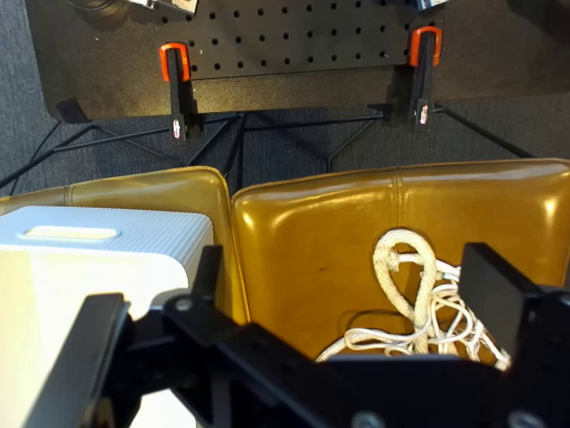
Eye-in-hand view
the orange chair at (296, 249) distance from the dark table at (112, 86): 30.8 centimetres
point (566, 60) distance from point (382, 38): 21.0 centimetres
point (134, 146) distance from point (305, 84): 93.8 centimetres
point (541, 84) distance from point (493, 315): 45.7 centimetres
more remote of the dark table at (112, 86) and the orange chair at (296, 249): The orange chair
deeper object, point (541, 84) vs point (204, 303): Point (541, 84)
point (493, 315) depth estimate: 14.2 centimetres
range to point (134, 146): 129.1 centimetres
